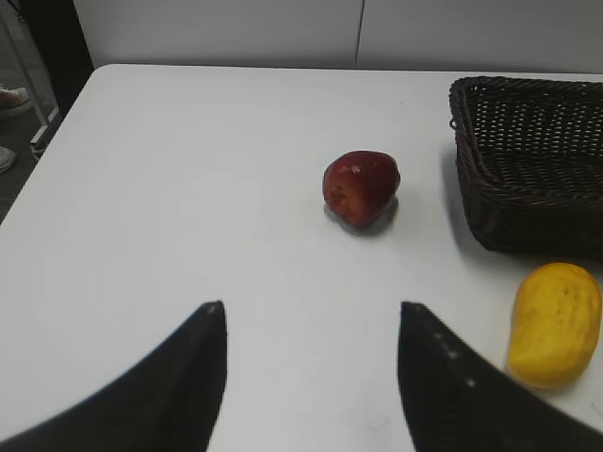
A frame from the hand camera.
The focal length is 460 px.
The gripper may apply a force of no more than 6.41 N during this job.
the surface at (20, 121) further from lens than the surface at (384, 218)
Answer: yes
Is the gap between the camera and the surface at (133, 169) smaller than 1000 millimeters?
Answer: yes
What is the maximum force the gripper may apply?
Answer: The gripper may apply at most 6.41 N.
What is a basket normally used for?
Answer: A basket is normally used for holding or carrying things.
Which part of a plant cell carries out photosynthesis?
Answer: The chloroplast
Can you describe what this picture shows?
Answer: A white tabletop holds a dark red, apple-like object, a yellow-orange rounded object and a dark woven basket, with two blurry dark gripper fingers at the bottom edge.
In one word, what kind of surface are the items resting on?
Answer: Table
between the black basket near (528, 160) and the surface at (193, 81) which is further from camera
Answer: surface at (193, 81)
